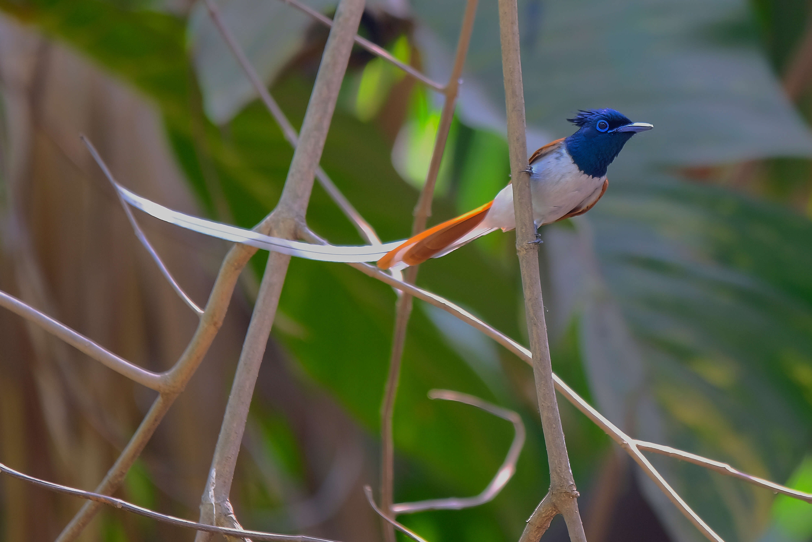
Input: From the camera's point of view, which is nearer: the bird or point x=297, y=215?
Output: The nearer one is point x=297, y=215.
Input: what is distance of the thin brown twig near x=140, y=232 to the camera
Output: The depth is 55.0 centimeters.
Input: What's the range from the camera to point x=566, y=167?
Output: It's roughly 62.5 centimeters from the lens.
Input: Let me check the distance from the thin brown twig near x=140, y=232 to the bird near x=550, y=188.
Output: Around 26.9 centimeters.
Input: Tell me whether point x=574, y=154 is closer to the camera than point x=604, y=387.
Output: yes
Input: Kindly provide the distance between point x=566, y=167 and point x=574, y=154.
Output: It comes to 1.2 centimeters.
